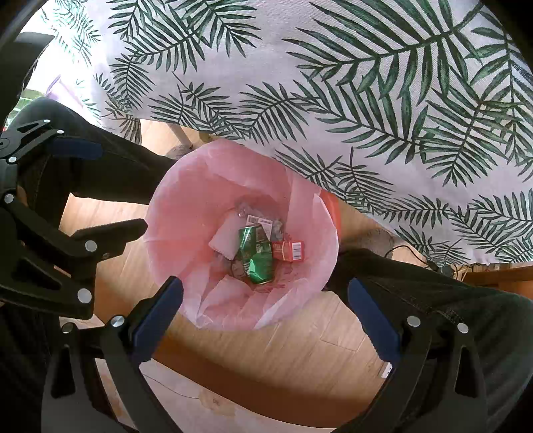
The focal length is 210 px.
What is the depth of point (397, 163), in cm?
14.6
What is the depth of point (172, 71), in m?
0.159
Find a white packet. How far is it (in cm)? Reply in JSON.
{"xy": [225, 238], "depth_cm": 47.2}
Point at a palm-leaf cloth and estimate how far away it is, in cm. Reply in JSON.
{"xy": [366, 83], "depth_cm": 9.6}
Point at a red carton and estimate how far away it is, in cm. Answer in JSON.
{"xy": [288, 250], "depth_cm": 39.7}
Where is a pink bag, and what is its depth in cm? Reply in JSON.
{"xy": [173, 200], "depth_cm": 32.5}
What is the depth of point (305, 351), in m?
0.487
